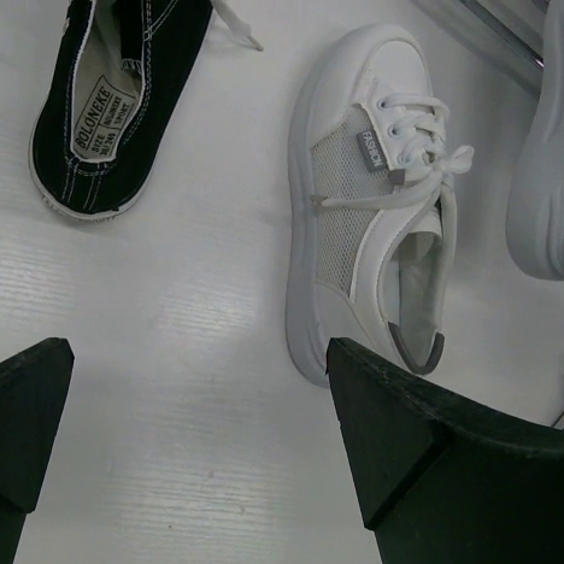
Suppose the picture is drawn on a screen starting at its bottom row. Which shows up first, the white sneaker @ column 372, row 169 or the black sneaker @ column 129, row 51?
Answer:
The white sneaker
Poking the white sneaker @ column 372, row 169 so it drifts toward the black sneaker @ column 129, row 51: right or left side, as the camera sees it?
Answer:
Right
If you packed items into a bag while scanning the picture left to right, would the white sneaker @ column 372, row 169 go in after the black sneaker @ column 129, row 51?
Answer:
Yes
